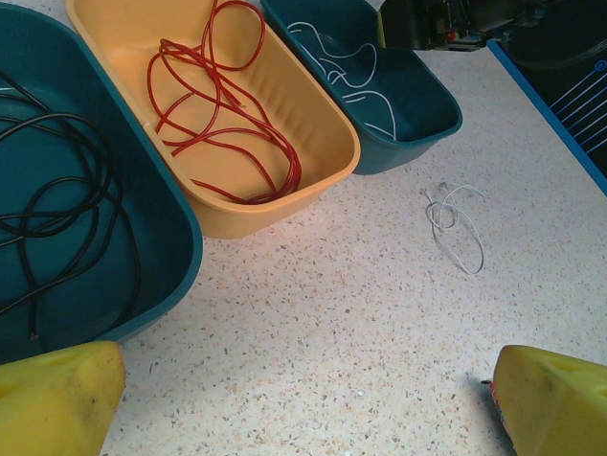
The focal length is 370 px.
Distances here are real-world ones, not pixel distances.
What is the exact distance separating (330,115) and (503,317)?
0.848ft

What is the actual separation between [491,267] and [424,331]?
132 millimetres

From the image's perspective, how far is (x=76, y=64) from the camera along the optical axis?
266 mm

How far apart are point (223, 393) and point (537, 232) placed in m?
0.425

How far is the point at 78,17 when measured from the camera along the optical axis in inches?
10.76

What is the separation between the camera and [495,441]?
29.4cm

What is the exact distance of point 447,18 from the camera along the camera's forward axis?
0.972ft

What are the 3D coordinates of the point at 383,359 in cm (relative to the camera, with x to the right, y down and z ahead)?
(6.3, 10.4, 29.5)

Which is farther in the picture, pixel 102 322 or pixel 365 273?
pixel 365 273

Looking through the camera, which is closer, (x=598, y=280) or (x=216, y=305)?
(x=216, y=305)

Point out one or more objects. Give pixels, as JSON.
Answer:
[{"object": "red cable", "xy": [221, 113]}, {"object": "black cable", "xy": [54, 190]}]

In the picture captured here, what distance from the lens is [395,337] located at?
1.014 ft

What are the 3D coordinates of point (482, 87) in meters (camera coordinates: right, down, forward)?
(0.298, -0.234, 0.617)

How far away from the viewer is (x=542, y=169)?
55.5 centimetres

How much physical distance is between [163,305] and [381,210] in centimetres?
25.0

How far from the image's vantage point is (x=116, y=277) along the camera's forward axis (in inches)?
9.68

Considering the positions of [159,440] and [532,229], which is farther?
[532,229]

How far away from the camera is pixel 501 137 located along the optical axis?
0.556m
